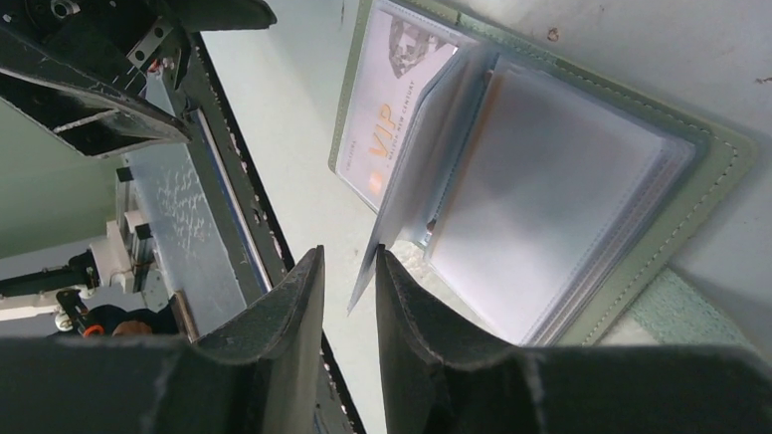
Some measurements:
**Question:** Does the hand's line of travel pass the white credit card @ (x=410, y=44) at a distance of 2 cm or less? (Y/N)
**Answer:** N.

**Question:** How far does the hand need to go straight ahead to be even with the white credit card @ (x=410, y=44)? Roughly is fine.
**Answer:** Close to 8 cm.

